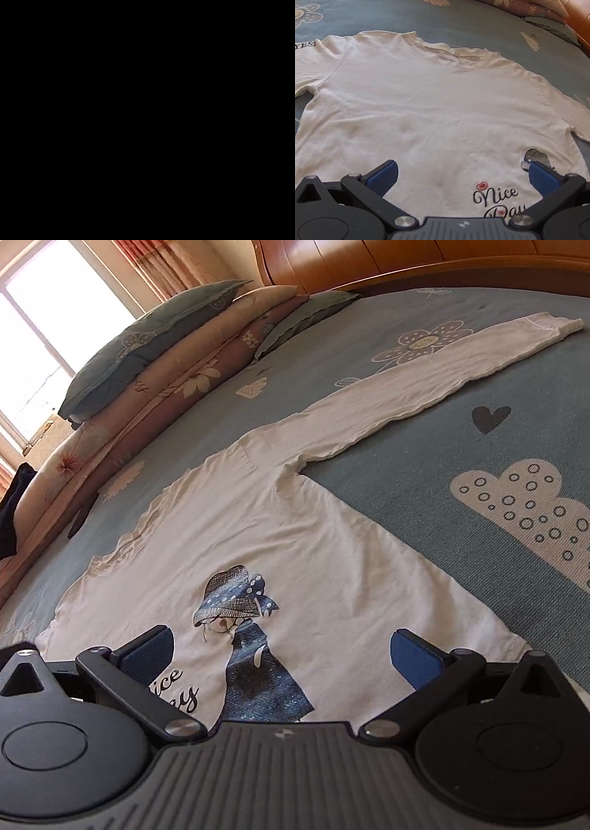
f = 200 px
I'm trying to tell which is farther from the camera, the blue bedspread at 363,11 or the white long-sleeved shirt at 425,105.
the blue bedspread
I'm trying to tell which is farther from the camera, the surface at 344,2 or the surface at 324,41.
the surface at 344,2
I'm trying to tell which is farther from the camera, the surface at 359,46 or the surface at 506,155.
the surface at 359,46
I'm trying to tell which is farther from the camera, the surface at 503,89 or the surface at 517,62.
the surface at 517,62
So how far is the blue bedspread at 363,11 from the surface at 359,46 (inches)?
7.2 inches
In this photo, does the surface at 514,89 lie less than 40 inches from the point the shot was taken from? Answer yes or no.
yes
